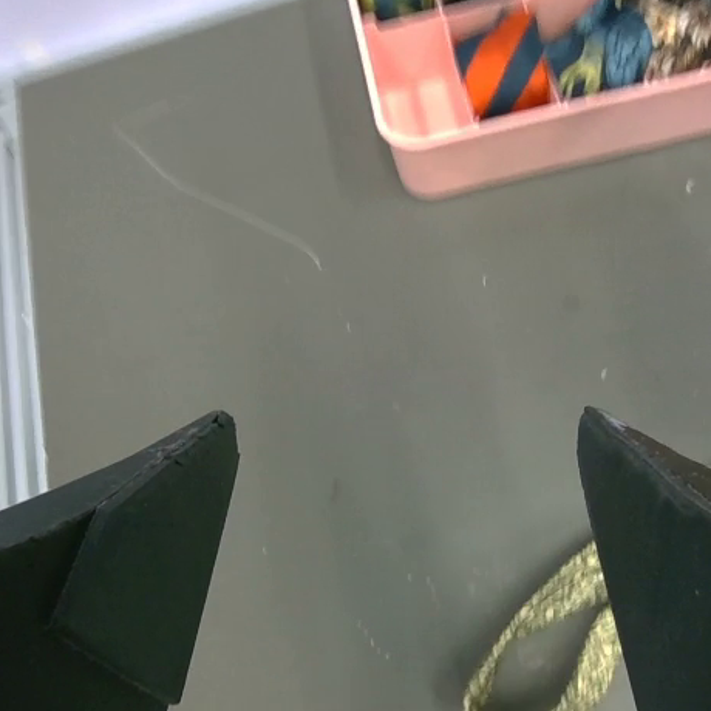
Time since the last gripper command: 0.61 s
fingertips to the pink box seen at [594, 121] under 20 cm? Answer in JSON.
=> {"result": false}
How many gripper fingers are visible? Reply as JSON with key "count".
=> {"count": 2}
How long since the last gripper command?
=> 0.61 s
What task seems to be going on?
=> Sorting items into a compartment box
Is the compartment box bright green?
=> No, it's pink.
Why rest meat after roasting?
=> Resting lets the juices settle back into the meat so it stays moist when cut.
